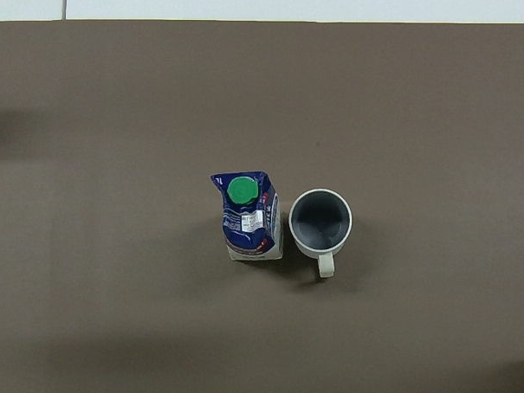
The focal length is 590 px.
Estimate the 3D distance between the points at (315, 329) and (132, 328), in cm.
26.1
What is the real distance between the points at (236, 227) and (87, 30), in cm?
45.4
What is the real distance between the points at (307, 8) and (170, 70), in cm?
23.1
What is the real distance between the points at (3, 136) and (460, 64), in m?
0.689
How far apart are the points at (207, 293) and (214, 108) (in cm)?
27.8
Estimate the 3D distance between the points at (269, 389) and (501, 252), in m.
0.387
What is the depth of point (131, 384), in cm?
84.3
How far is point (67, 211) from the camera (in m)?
0.865
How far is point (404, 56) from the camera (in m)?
0.890
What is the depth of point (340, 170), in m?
0.876
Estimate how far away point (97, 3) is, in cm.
90.7
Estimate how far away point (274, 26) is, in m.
0.899
